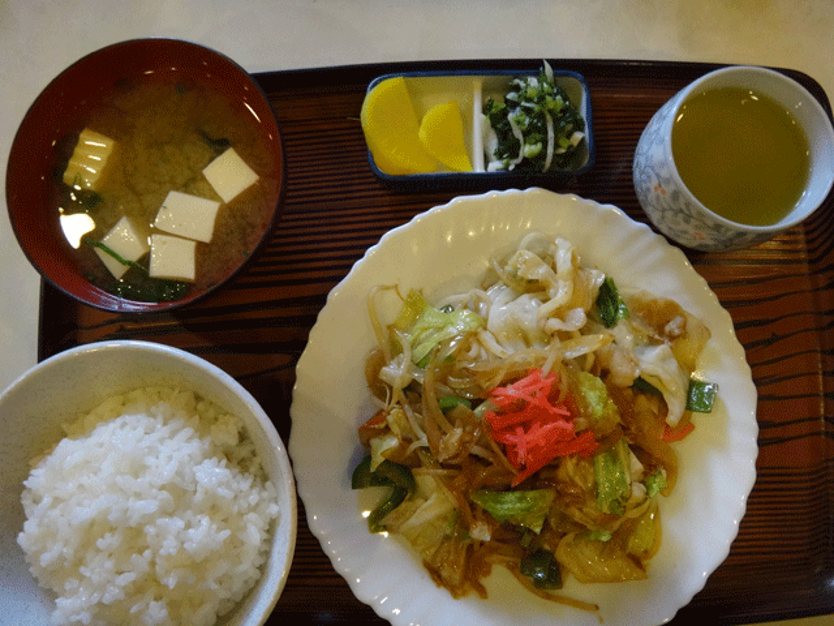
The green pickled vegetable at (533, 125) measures 1.9 inches across.
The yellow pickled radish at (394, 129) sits 12.3 inches from the camera.
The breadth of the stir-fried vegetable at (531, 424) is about 6.6 inches.
